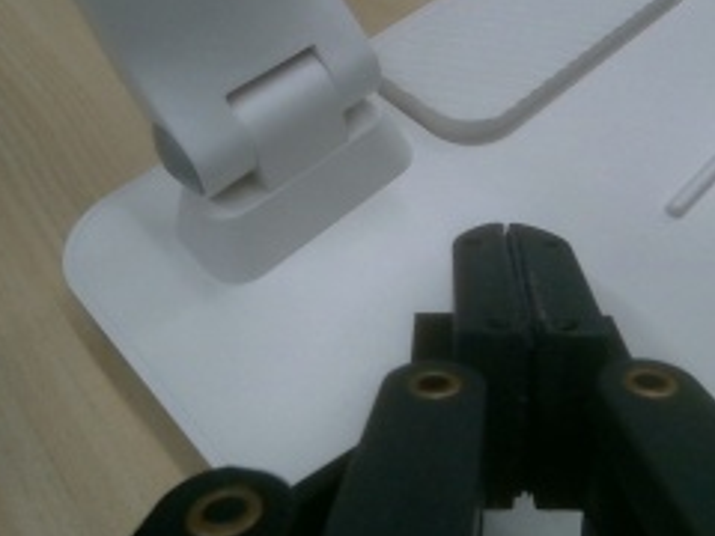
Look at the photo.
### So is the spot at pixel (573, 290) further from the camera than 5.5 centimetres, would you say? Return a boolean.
true

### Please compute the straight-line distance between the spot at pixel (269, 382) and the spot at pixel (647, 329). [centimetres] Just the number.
6.5

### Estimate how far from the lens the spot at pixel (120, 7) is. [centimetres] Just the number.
9.3

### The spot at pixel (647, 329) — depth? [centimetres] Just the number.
10.8

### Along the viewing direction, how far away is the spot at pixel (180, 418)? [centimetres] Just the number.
10.9

